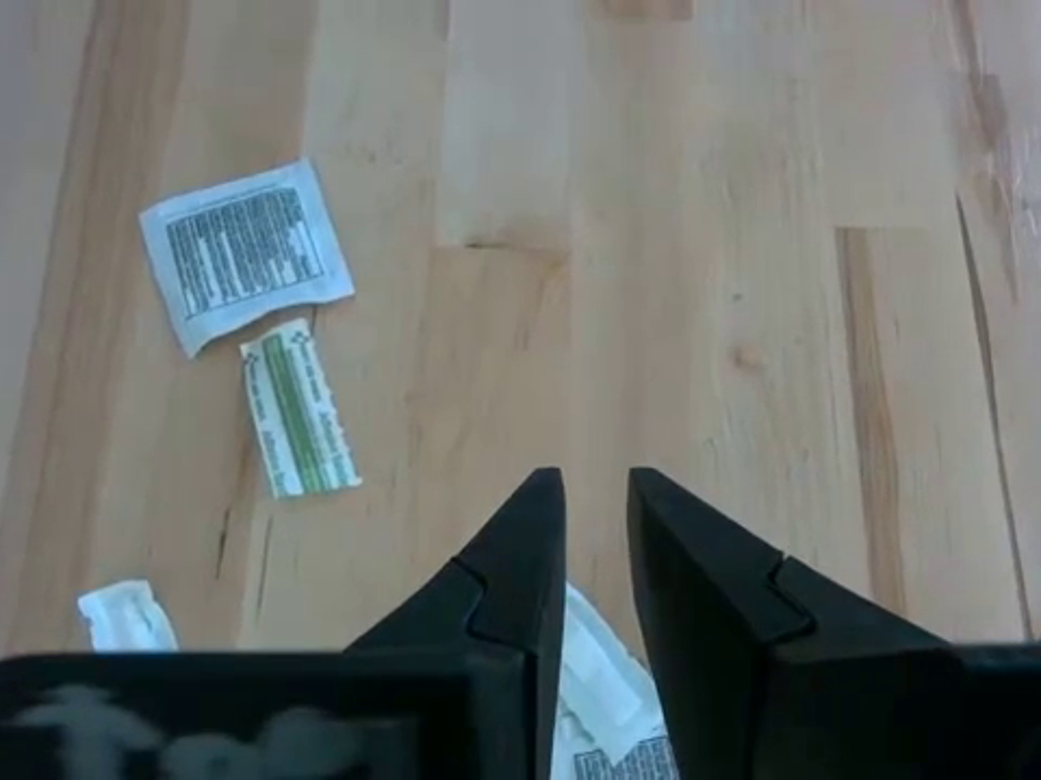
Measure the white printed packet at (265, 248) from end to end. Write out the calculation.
Physical size: about 5.4 cm
Edges: (159, 285), (330, 227)
Apparent size = sqrt((330 - 159)^2 + (285 - 227)^2) = 181 px
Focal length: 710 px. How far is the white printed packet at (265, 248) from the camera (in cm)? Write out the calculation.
Distance from the camera = focal length * physical size / apparent size = 710 * 5.4 / 181 = 21.2 cm
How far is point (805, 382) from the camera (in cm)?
21.6
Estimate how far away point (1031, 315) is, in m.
0.225
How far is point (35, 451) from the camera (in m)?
0.200
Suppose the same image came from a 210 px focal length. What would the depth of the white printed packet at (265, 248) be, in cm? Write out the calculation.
Distance from the camera = focal length * physical size / apparent size = 210 * 5.4 / 181 = 6.3 cm
